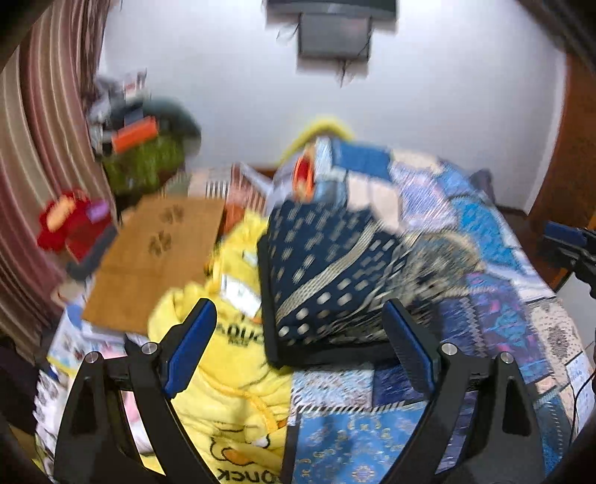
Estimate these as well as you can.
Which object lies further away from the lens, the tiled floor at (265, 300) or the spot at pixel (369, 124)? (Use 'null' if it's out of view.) null
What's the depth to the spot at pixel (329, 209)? 13.1 inches.
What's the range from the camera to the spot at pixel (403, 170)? 26.7 inches.
